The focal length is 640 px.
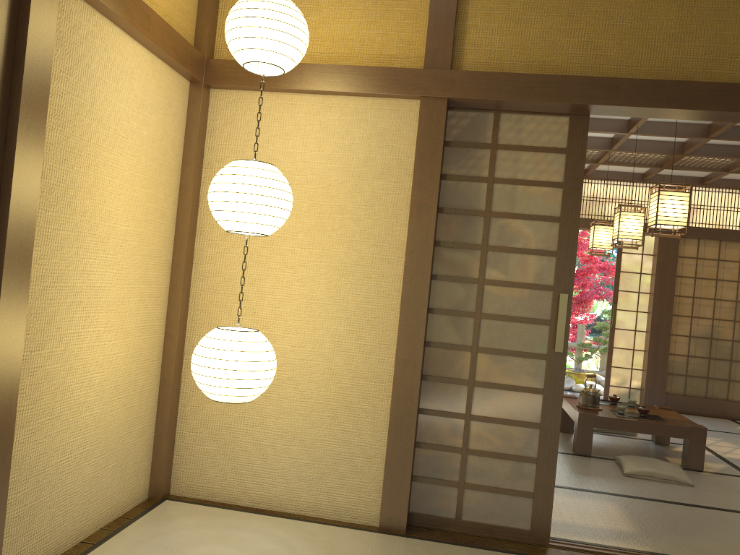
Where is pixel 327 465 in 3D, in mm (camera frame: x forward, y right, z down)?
(3368, -226, 985)

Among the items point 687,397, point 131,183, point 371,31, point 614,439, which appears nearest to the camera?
point 131,183

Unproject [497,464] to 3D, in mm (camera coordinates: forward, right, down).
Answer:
(3365, 670, 981)

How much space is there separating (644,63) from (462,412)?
78.4 inches

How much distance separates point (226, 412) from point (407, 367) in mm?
1017

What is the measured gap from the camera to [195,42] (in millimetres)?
3430

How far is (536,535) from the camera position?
3.32m

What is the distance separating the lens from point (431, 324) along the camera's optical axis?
3.43 metres

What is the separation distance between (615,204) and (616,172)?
0.42m

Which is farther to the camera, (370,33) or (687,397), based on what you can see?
(687,397)

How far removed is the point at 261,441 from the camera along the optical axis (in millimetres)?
3422

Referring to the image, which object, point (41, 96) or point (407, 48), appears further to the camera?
point (407, 48)

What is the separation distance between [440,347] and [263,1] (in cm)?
188

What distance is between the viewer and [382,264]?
132 inches

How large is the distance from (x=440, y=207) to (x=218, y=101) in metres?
1.34

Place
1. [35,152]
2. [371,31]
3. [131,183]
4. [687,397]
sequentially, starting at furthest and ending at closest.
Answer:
[687,397]
[371,31]
[131,183]
[35,152]

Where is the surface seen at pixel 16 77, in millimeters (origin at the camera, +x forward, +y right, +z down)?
(2124, -1170, -662)

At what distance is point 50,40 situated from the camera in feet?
7.33

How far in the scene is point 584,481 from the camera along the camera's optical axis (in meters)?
4.51

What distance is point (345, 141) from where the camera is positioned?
3397mm

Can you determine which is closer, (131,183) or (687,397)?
(131,183)

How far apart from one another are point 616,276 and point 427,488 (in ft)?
19.3

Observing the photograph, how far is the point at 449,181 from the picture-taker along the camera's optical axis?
3439 mm
